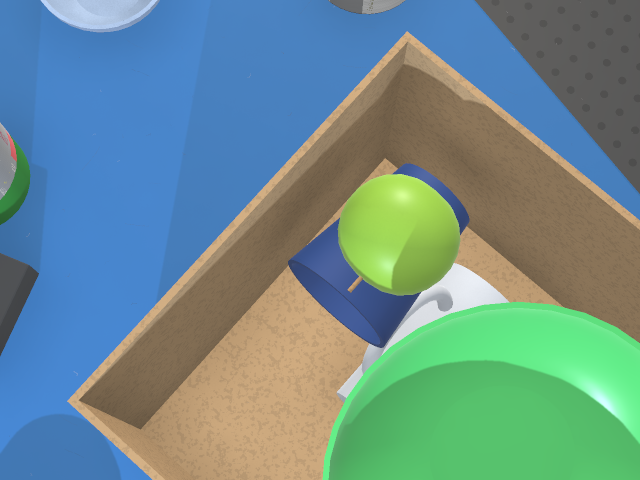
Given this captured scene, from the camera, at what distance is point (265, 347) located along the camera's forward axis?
0.824 metres

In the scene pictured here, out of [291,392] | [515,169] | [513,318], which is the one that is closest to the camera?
[513,318]

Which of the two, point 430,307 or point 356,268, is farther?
point 430,307

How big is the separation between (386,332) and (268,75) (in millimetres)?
256

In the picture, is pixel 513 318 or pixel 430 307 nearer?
pixel 513 318

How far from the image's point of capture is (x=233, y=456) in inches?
31.80

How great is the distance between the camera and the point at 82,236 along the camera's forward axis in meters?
0.843

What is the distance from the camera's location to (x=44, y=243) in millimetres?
842

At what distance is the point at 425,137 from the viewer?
2.464ft

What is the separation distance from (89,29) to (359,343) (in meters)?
0.287

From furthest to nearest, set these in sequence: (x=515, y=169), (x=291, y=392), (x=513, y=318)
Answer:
(x=291, y=392)
(x=515, y=169)
(x=513, y=318)

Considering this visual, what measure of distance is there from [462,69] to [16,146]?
318mm

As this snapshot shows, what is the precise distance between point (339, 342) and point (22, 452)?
0.225m

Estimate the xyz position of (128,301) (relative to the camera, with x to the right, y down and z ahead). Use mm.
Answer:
(-132, 42, 833)

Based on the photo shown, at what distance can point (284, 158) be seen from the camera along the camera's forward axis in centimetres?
85.6

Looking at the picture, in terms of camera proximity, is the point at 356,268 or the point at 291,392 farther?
the point at 291,392

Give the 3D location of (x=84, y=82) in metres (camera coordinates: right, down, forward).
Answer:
(-0.169, -0.113, 0.868)

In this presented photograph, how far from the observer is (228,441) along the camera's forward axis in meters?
0.810

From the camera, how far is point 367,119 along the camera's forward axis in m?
0.701

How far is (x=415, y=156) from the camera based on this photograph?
31.42 inches

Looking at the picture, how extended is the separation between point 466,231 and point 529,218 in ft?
0.372

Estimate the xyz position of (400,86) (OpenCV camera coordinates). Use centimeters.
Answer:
(4.7, -9.0, 70.8)

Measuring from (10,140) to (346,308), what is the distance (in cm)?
25.4
